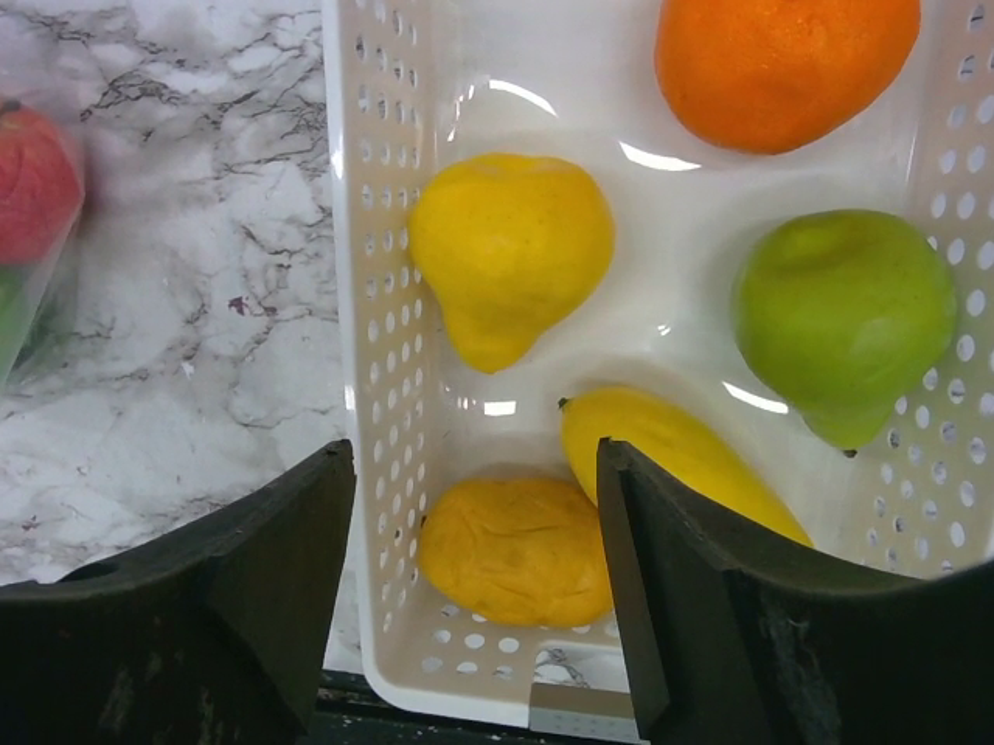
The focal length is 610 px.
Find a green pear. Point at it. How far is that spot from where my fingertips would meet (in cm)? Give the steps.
Where the fingertips would meet: pixel (477, 457), depth ≈ 14.9 cm
Green pear: pixel (844, 295), depth ≈ 18.8 cm
Forward = object depth − fingertip depth = 18.8 − 14.9 = 3.9 cm
Right of the fingertips ≈ 11.2 cm
Down from the fingertips ≈ -4.5 cm
Straight-line distance = √(forward² + right² + down²) = √(3.9² + 11.2² + (-4.5)²) = 12.7 cm
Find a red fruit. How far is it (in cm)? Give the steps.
Position in the image: (39, 177)
Edges: (41, 115), (41, 258)
Apparent size = 258 − 115 = 143 px
Real size ≈ 6.2 cm
Distance = focal length × real size / apparent size = 610 × 6.2 / 143 = 26.4 cm
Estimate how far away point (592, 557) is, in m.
0.246
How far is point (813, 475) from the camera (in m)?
0.268
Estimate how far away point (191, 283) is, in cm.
29.4
